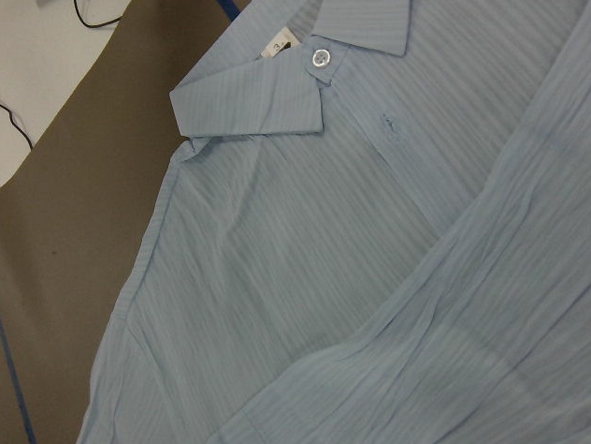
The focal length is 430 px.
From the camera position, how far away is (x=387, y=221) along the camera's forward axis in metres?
0.251

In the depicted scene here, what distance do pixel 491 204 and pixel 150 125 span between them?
27.2cm

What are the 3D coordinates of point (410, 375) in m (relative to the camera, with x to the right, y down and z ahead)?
(0.062, 0.082, 0.233)

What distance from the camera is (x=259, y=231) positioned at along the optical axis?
11.66 inches

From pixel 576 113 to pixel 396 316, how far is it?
13.4cm

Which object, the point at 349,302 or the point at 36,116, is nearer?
the point at 349,302

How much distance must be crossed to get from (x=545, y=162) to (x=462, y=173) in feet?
0.128

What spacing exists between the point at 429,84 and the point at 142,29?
0.862ft

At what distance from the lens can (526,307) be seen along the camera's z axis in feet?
0.683

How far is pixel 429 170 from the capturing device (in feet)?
0.788

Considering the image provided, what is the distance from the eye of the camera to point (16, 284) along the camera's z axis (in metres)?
0.447

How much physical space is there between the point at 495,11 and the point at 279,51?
137 mm

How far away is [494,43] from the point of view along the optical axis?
0.229m

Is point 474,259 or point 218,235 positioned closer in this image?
point 474,259

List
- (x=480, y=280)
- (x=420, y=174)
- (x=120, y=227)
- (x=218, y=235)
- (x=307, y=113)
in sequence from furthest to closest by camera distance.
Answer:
(x=120, y=227) → (x=218, y=235) → (x=307, y=113) → (x=420, y=174) → (x=480, y=280)

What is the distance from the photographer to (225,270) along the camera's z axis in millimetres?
307

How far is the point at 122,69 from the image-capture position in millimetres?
385

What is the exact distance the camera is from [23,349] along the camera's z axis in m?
0.430

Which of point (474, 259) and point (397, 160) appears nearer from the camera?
point (474, 259)

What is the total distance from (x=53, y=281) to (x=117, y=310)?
98 mm

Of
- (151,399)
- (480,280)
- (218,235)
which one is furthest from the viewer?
(151,399)

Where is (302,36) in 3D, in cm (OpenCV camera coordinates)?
(0.5, -12.5, 29.1)

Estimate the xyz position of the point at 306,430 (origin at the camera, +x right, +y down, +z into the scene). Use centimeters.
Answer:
(0.7, 12.7, 26.3)
